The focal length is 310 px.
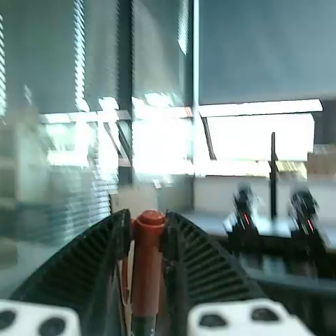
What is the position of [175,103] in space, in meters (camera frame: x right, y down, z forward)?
(0.050, -0.403, 1.964)

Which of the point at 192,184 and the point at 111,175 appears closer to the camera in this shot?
the point at 111,175

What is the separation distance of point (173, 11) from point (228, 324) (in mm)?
2055

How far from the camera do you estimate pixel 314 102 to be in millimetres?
1862

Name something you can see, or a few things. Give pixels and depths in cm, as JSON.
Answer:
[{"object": "pen", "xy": [150, 251], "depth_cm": 12.9}]

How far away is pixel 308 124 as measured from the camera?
1890 millimetres

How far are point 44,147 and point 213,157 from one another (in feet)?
4.228

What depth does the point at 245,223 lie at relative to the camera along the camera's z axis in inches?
50.37

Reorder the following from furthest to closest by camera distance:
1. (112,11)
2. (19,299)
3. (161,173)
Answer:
1. (161,173)
2. (112,11)
3. (19,299)

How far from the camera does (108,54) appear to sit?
1327mm

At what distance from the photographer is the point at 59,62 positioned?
108.1cm

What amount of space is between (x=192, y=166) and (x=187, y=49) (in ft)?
2.553

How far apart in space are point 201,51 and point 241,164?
78.6 cm

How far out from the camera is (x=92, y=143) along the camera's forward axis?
1.257 meters

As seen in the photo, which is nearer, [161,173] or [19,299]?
[19,299]

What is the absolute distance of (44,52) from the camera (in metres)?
1.016

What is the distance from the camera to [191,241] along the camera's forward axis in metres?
0.110

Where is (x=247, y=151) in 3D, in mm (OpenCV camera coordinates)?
(505, -109, 2027)
